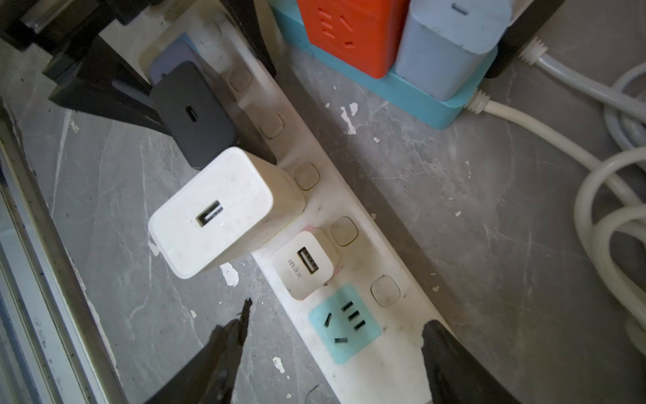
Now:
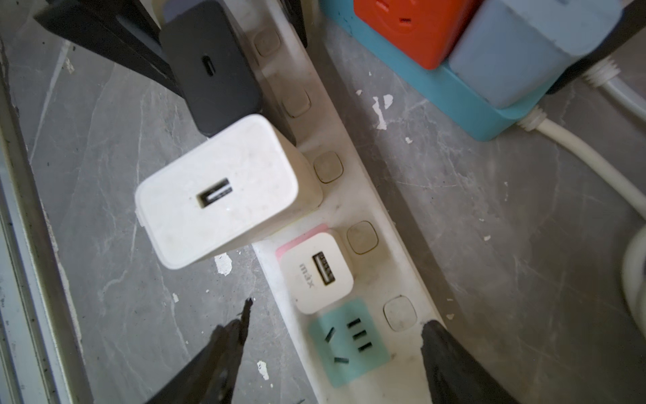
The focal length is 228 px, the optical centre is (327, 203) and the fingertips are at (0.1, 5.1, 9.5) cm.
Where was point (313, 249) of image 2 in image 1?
[297, 246]
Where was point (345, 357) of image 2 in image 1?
[344, 336]
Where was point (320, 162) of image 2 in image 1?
[299, 173]
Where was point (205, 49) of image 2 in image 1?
[187, 100]
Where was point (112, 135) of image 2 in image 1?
[119, 181]
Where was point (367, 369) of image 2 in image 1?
[364, 344]
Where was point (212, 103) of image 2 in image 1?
[198, 143]
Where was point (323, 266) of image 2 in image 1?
[308, 259]
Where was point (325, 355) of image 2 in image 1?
[326, 338]
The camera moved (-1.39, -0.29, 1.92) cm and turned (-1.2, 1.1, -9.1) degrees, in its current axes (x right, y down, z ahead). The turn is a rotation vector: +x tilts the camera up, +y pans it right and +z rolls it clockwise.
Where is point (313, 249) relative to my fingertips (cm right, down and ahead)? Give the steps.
In image 1: (297, 246)
Lens distortion: small
Corrected for the turn = (297, 246) rotated by (1.2, -1.1, 9.1) degrees = (287, 236)
Parallax in x = 287 - 313 = -26 px
Pixels from centre = 287 - 327 = -40 px
Depth = (focal length * move right - pixels from centre * move ahead) / parallax = (228 * (-1.39) - (-40) * 1.92) / (-26) = (-316.92 - (-76.8)) / (-26) = -240.12 / (-26) = 9.2 cm
Right of the camera = (x - centre x) * depth / focal length = (313 - 327) * 9.2 / 228 = -0.6 cm
Down from the camera = (y - centre y) * depth / focal length = (249 - 203) * 9.2 / 228 = 1.9 cm
From the fingertips = (right, down, depth) - fingertips = (-0.6, 1.9, 9.2) - (0.1, 5.1, 9.5) = (-0.7, -3.2, -0.3) cm
If I closed now, would that point be between the fingertips? no
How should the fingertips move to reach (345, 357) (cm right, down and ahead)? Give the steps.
In image 1: (344, 336)
Lens distortion: small
Corrected for the turn = (344, 336) rotated by (1.2, -1.1, 9.1) degrees = (319, 330)
Parallax in y = 330 - 357 = -27 px
Pixels from centre = 330 - 203 = 127 px
Depth = (focal length * move down - pixels from centre * move ahead) / parallax = (228 * (-0.29) - 127 * 1.92) / (-27) = (-66.12 - 243.84) / (-27) = -309.96 / (-27) = 11.5 cm
Right of the camera ~ 0.9 cm
Down from the camera ~ 7.3 cm
From the fingertips = (right, down, depth) - fingertips = (0.9, 7.3, 11.5) - (0.1, 5.1, 9.5) = (0.8, 2.2, 2.0) cm
If I closed now, would that point be between the fingertips? no
